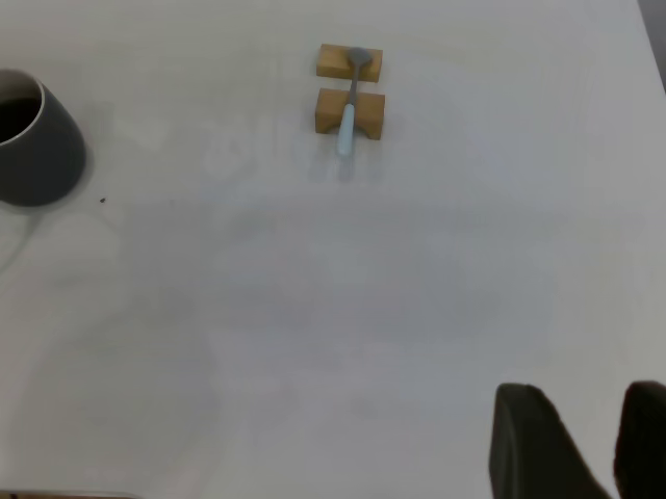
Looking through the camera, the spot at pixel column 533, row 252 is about 53.2 centimeters away.
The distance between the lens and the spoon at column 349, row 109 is 57.0 centimeters.
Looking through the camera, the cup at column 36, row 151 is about 50.7 centimeters away.
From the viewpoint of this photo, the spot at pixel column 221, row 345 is 48.9 centimeters away.
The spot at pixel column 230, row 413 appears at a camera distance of 46.4 centimeters.
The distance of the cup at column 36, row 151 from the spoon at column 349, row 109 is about 26.2 centimeters.
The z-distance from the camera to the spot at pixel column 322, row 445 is 45.4 centimeters.
